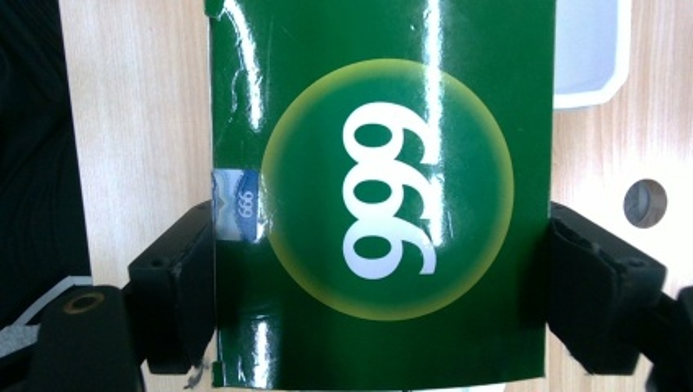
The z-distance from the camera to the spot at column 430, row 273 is 2.7in.
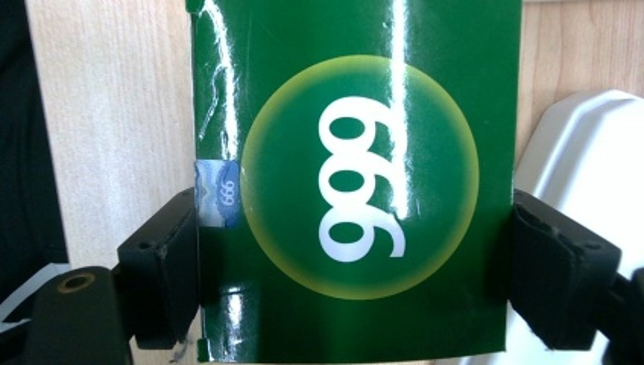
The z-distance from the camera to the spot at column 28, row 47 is 9.0in.
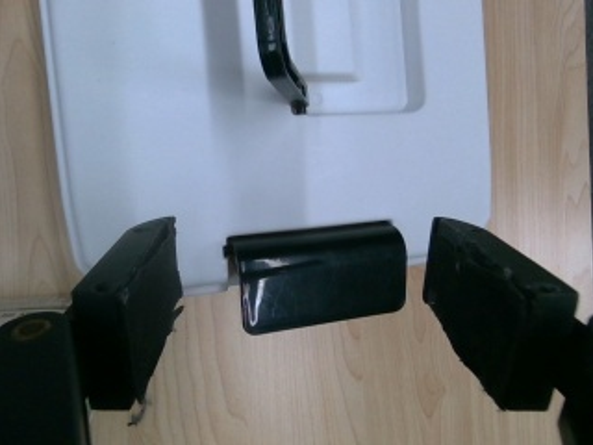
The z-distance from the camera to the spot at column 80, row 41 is 5.2in.
